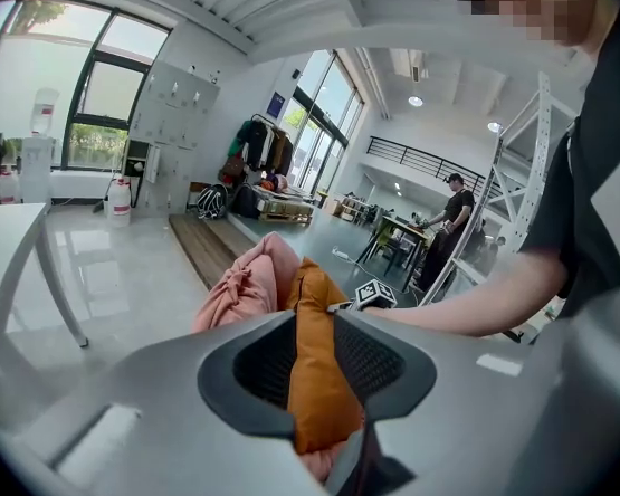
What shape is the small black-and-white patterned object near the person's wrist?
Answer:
It looks like a cube.
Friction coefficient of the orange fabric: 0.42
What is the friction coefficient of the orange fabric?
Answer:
The orange fabric's friction coefficient is 0.42.
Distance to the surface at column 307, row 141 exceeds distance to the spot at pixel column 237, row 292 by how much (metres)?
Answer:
3.76
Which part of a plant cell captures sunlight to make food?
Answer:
The chloroplast
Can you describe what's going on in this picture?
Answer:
A gripper holds orange and pink fabric in a bright, high-ceilinged room, with a person's arm close by on the right and someone in a cap standing by a table in the background.
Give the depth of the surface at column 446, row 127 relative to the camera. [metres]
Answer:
4.13
